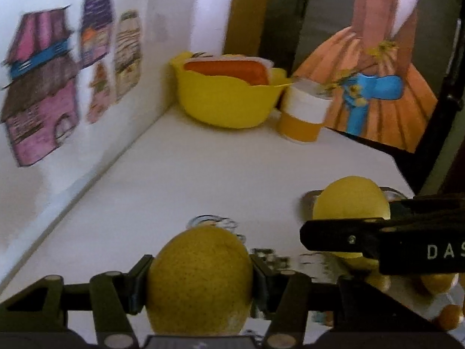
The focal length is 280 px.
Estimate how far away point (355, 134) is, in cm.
82.5
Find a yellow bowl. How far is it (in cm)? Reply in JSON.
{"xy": [225, 102], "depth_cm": 39.8}
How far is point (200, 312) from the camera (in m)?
0.10
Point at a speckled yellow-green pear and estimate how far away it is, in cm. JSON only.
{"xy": [200, 276], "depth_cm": 10.7}
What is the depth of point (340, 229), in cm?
13.8
